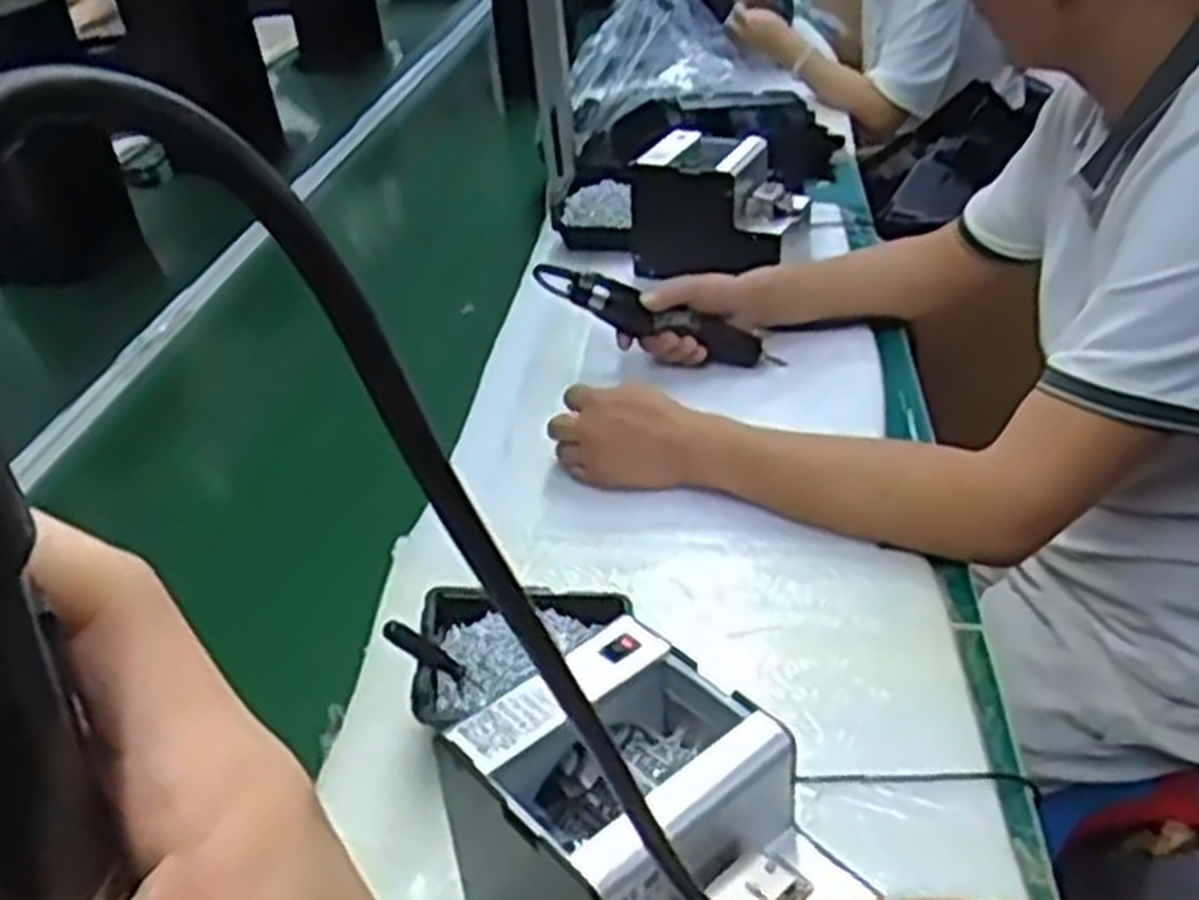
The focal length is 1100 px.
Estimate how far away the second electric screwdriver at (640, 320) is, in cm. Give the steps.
Edges: (531, 273), (784, 365)
Real size across the view ≈ 27.7 cm
Size in the image = √((784 − 531)² + (365 − 273)²) = 269 px
Distance = focal length × real size / size in the image = 1100 × 27.7 / 269 = 113.3 cm
